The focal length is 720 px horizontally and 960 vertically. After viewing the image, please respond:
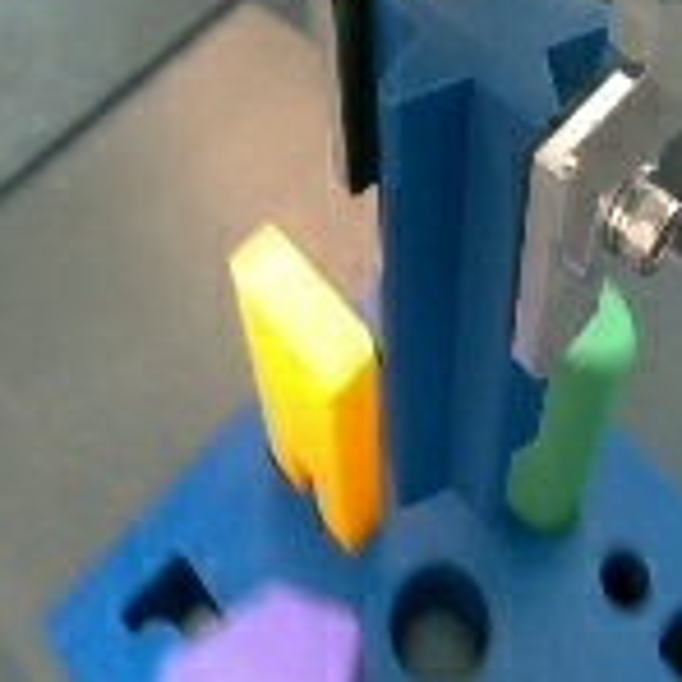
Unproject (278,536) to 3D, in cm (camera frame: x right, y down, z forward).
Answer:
(-2.7, 6.5, 31.9)

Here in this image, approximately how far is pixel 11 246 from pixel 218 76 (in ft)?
0.534

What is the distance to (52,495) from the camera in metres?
0.393

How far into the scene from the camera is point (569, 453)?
0.876 ft

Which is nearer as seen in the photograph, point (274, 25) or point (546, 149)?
point (546, 149)

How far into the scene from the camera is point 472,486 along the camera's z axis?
17.8 cm

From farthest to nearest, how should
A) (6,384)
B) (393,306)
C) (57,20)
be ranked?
(57,20)
(6,384)
(393,306)

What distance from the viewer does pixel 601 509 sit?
0.311 meters

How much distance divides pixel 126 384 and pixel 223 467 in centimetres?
10.9

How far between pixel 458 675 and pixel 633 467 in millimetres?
109

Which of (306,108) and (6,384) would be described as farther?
(306,108)

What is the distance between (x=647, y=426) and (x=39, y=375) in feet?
1.125

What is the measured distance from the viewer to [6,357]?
1.425ft

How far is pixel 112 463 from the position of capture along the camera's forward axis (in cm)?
39.9

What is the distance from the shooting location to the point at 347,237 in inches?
17.89

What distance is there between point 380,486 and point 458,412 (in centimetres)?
13.9

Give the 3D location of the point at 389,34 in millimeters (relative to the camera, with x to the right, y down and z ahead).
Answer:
(9, -41, 131)

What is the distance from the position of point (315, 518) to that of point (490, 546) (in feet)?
0.256

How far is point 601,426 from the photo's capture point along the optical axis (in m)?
0.257

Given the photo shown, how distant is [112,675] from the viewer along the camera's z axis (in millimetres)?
299

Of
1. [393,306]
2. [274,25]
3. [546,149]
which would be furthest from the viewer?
[274,25]

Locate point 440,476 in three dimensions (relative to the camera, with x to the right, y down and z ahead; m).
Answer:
(0.026, 0.026, 0.182)

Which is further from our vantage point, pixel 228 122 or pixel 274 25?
pixel 274 25
